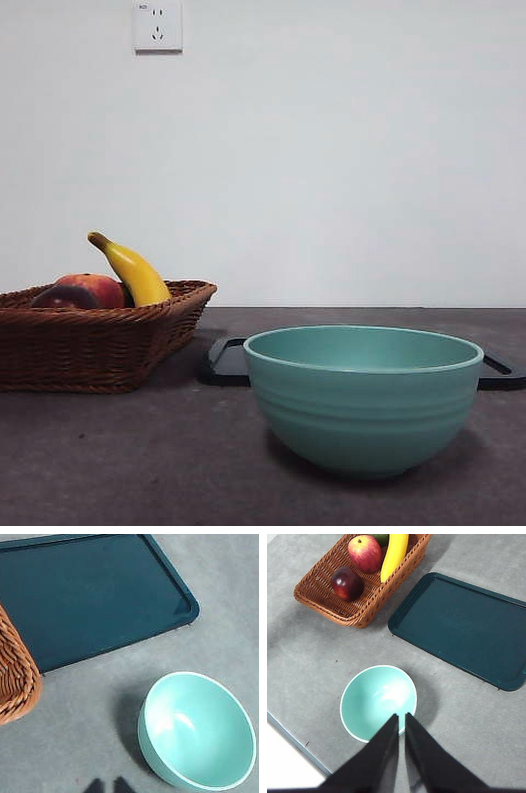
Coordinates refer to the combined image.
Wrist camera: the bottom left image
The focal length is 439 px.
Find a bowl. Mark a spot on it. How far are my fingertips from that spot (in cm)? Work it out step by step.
Where the fingertips would meet: pixel (113, 790), depth ≈ 12.3 cm
Bowl: pixel (196, 732), depth ≈ 47.2 cm
Ahead = object depth − fingertip depth = 47.2 − 12.3 = 34.9 cm
Right of the fingertips ≈ 9.2 cm
Down from the fingertips ≈ 2.1 cm
Total distance = √(ahead² + right² + down²) = √(34.9² + 9.2² + 2.1²) = 36.2 cm
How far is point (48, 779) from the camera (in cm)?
39.1
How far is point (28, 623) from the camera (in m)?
0.459
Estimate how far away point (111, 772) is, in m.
0.419
